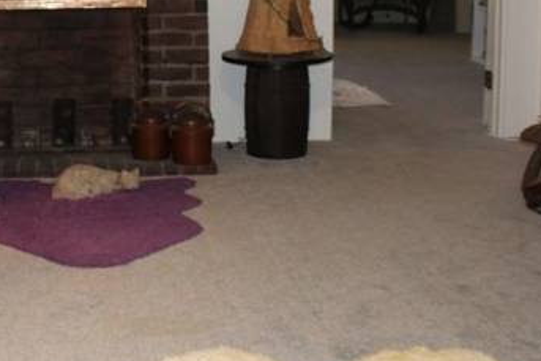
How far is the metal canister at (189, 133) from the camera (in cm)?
533.6
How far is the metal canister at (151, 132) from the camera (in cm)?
538.3
